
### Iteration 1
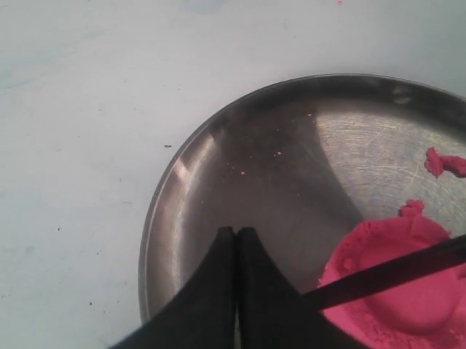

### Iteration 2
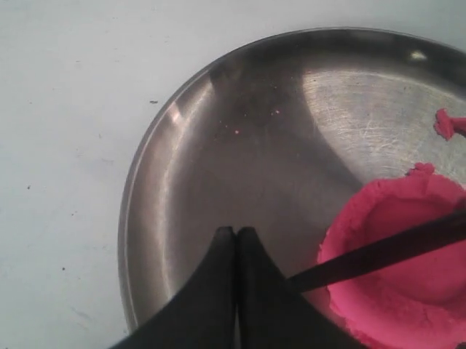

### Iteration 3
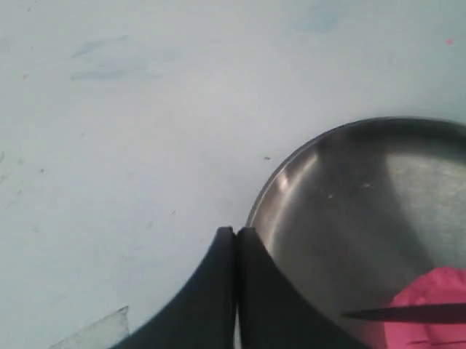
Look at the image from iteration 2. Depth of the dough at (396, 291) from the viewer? It's about 12.8 cm away.
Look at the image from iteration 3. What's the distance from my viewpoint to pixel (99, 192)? I'd say 25.2 cm.
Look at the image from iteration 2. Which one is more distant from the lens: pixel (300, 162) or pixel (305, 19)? It would be pixel (305, 19).
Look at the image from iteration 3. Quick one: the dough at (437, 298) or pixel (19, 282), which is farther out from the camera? The farther one is pixel (19, 282).
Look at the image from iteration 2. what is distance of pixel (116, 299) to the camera I'd estimate 14.6 cm.
